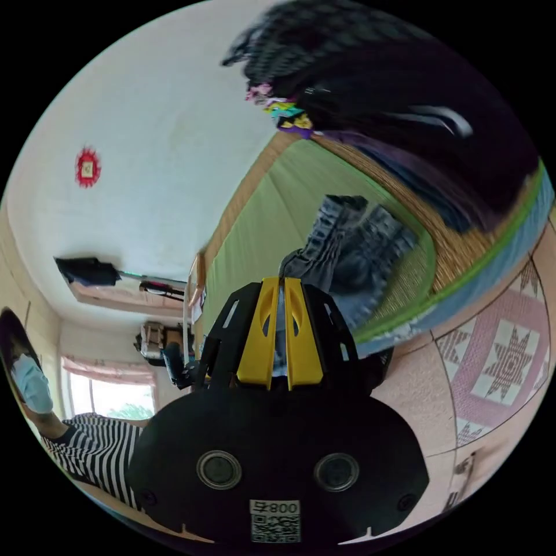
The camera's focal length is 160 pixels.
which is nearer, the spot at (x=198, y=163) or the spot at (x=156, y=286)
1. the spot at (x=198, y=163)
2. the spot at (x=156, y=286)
1.
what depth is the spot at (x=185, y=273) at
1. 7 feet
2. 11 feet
1.
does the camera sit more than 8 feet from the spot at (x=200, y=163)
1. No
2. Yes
1.
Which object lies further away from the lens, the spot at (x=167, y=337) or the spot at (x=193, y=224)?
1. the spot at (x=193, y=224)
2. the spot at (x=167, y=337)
2.
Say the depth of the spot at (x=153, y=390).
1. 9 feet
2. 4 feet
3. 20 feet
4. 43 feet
1.
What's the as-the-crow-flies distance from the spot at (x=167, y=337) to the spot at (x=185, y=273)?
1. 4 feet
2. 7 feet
2.
